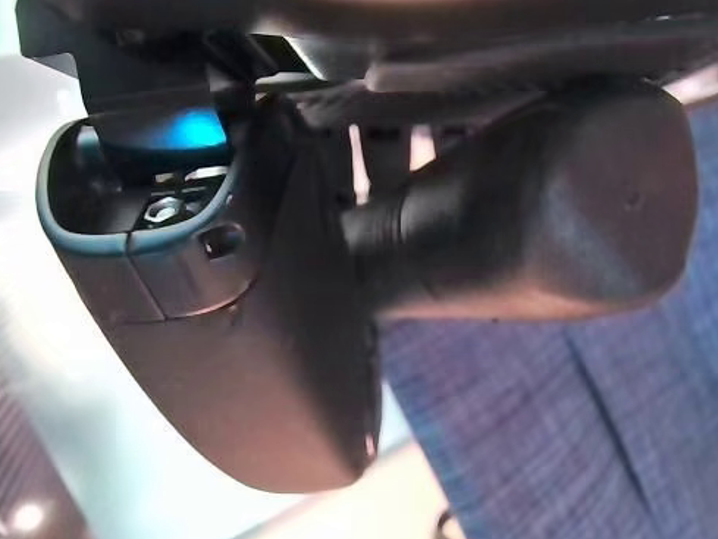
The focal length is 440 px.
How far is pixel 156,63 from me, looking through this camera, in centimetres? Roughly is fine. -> around 6 centimetres
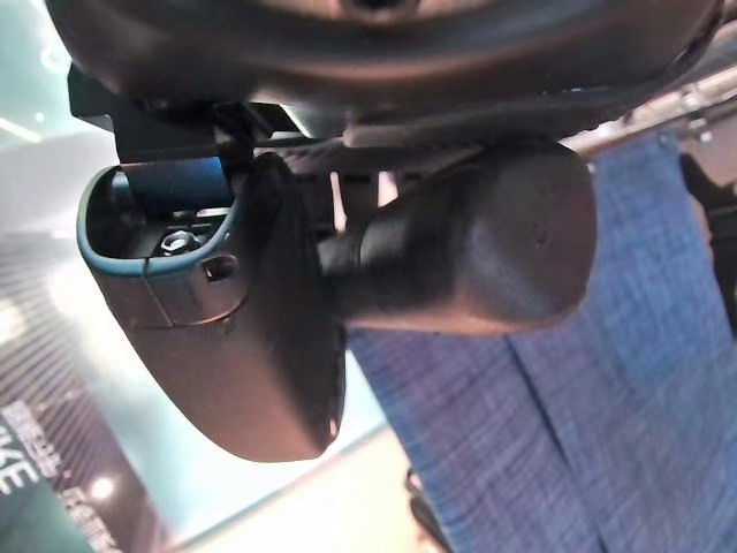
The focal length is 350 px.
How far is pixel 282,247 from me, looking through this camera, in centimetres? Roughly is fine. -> around 7 centimetres
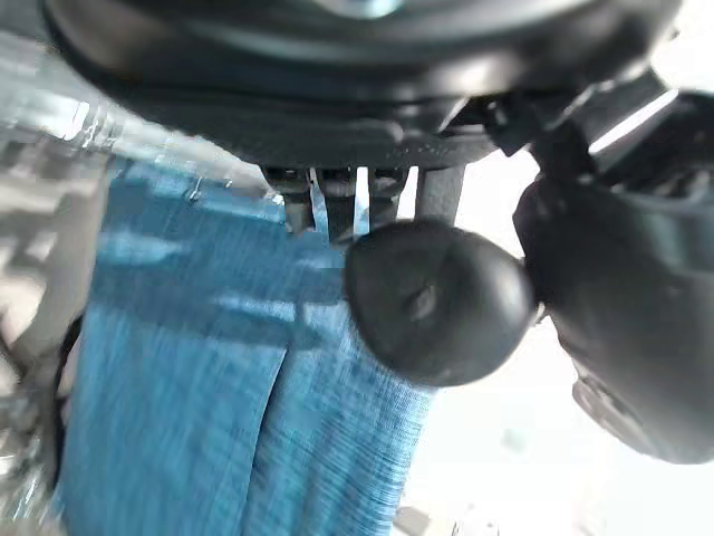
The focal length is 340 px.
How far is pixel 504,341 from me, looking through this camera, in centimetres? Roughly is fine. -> around 7 centimetres
